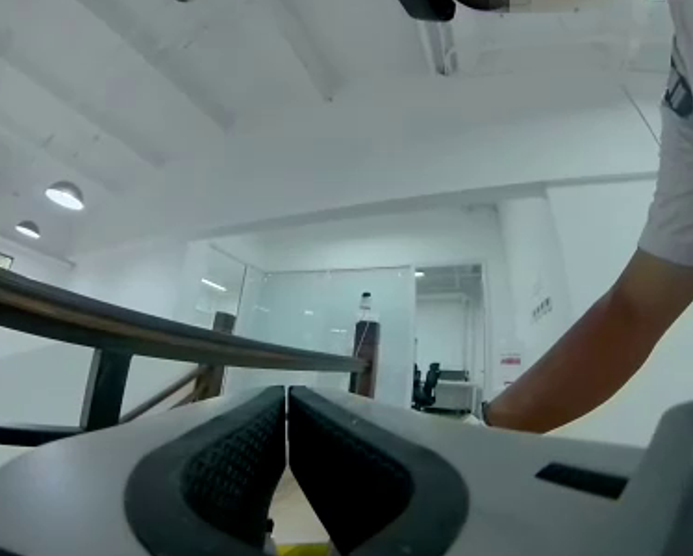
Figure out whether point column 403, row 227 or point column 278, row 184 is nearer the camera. point column 278, row 184
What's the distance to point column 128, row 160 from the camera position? approximately 3.65 meters
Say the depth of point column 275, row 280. approximately 5.21 meters
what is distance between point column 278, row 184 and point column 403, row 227 approximately 2.42 meters
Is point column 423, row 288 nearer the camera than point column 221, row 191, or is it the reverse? point column 221, row 191
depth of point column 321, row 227 approximately 5.12 meters
